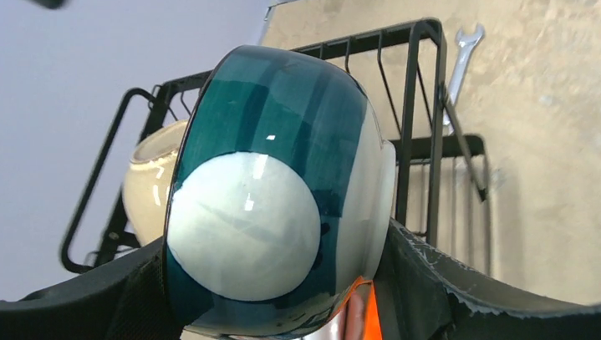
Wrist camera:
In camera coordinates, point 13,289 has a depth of 0.45 m.
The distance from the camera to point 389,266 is 0.12 m.
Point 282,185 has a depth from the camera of 0.09 m.
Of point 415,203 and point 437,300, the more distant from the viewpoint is point 415,203.
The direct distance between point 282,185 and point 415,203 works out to 0.36 m.
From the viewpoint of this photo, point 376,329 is 0.29 m away.
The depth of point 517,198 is 0.37 m.
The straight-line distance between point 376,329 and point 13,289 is 0.45 m.
